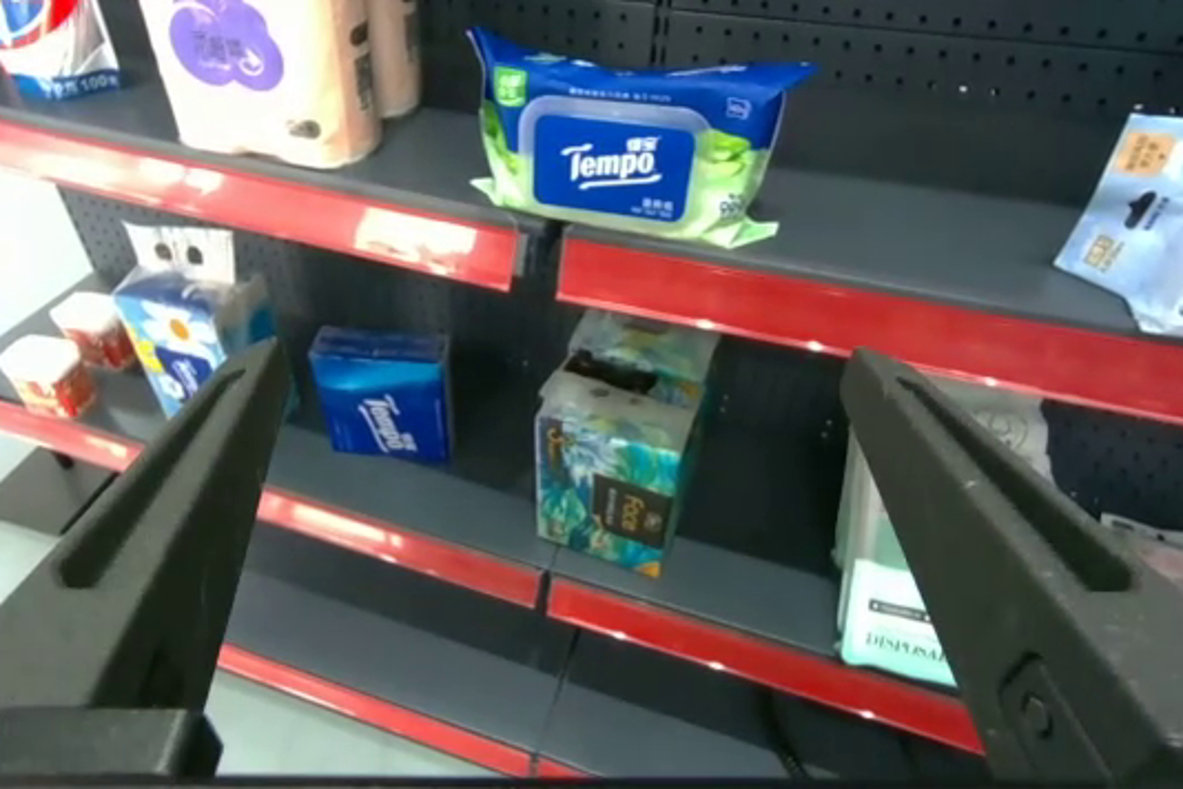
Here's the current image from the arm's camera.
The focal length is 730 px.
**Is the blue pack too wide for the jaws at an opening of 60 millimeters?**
Yes.

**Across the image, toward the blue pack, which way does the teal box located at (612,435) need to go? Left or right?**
Left.

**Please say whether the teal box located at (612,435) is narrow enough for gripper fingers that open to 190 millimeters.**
Yes.

